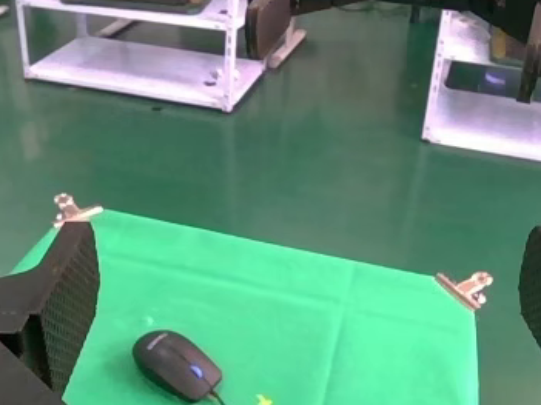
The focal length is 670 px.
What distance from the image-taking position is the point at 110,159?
2.24m

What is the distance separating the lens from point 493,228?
2008 mm

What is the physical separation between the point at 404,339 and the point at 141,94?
202.1 centimetres

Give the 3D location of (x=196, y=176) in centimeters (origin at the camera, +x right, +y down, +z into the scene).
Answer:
(-23.9, -8.5, 217.8)

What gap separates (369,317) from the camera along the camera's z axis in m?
0.83

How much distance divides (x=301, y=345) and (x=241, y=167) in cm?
148.3

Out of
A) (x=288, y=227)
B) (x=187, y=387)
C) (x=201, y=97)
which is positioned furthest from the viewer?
(x=201, y=97)

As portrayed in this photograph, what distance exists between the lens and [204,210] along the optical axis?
2.03 meters

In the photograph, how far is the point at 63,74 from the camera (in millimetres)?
2684

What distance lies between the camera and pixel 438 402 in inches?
28.84

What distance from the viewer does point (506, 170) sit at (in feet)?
7.55

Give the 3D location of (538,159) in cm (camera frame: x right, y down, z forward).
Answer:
(93.7, -15.1, 233.4)

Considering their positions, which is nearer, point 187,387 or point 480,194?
point 187,387

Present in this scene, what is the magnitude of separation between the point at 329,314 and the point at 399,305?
96 mm

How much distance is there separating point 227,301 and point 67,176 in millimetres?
1453

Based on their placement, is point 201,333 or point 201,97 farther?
point 201,97

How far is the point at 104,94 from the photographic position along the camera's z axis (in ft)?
8.69

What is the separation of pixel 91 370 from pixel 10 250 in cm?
122.3

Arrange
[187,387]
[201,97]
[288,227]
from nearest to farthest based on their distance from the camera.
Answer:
1. [187,387]
2. [288,227]
3. [201,97]

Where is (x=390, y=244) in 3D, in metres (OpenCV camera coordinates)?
(0.343, 0.119, 1.916)

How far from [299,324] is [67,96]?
206.0cm

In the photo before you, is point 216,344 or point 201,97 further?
point 201,97

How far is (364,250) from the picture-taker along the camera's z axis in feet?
6.21
